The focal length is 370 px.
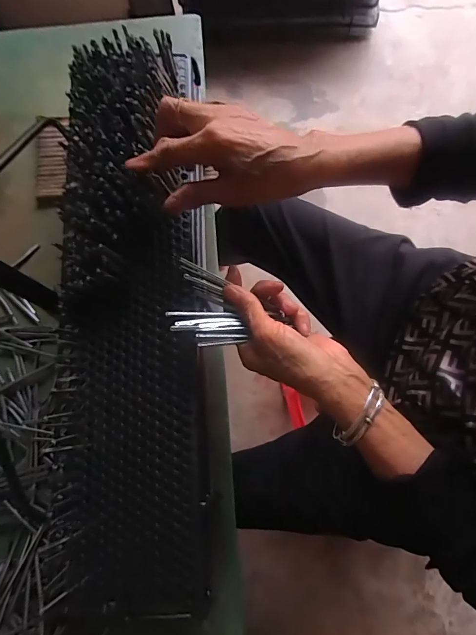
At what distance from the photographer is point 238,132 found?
305 millimetres

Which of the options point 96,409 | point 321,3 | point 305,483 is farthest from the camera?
point 321,3

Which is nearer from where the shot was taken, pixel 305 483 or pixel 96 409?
pixel 96 409

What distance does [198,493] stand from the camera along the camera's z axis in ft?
1.10

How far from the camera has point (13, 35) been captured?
62.7cm

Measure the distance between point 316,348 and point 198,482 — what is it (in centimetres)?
17.1

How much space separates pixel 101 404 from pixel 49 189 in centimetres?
33.2

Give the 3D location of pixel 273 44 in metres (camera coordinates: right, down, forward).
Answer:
(0.126, -0.885, 1.314)

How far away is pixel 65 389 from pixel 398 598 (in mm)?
993

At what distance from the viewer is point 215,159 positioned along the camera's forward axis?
0.31 m

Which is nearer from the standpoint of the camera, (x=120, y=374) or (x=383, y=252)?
(x=120, y=374)

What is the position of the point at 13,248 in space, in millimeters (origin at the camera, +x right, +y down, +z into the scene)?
(-292, -85, 527)

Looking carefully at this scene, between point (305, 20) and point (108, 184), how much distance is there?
49.14 inches

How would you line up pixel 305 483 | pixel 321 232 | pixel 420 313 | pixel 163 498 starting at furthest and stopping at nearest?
pixel 321 232
pixel 305 483
pixel 420 313
pixel 163 498

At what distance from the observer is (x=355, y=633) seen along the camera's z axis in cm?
81.4

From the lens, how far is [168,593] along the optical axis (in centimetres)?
33.6

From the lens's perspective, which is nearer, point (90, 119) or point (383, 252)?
point (90, 119)

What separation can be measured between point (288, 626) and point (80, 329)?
0.93 meters

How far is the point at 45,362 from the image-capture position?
1.559 feet

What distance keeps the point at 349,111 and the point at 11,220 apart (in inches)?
45.10

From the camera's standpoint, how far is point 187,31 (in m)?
0.61

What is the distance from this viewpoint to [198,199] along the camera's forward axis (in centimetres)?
33.0

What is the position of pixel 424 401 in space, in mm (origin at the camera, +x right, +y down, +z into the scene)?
(188, 86, 345)
